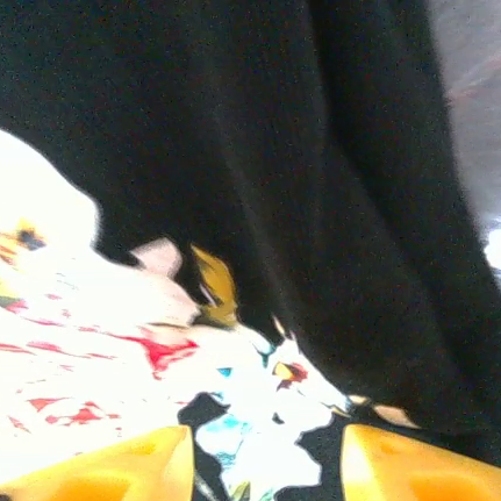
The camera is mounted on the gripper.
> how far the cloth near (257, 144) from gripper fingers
~6.0 cm
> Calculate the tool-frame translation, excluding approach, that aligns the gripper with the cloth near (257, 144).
0.2 cm left, then 5.7 cm up
